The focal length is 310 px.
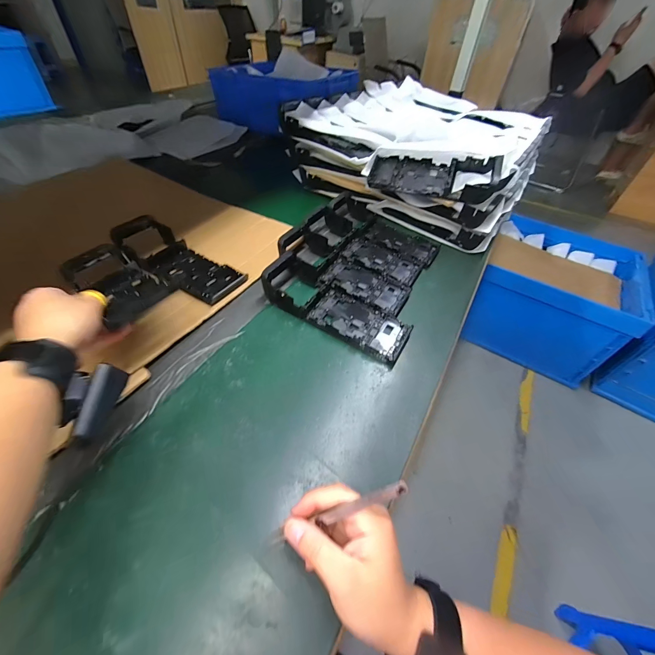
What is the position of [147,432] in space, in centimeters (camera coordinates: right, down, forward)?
(-18.7, 10.9, 31.7)

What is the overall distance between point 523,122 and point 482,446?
1006mm

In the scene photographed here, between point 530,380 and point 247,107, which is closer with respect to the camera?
point 247,107

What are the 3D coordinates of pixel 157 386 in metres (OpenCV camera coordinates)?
(-0.194, 0.067, 0.351)

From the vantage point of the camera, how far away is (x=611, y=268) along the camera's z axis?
1376mm

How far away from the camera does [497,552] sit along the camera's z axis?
2.961 feet

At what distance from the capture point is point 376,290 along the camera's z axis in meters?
0.484

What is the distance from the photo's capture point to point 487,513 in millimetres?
993

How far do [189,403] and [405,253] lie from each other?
1.388ft

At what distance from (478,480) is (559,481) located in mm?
327

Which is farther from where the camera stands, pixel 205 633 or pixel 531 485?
pixel 531 485

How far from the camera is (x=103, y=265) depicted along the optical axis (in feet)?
1.436

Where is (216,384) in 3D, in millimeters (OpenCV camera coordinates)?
(-130, 67, 361)

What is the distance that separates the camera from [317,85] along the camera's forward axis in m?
0.877

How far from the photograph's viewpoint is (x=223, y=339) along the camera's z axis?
1.318ft

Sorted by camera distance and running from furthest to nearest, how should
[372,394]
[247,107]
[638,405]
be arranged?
[638,405] → [247,107] → [372,394]

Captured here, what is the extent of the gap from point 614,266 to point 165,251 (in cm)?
178.0

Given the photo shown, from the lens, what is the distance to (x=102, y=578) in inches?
9.51

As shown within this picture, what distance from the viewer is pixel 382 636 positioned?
0.202 metres

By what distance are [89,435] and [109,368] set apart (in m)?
0.061

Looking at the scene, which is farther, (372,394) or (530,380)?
(530,380)

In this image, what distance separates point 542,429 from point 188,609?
1.343 metres

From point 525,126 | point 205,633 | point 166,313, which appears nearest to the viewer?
point 205,633
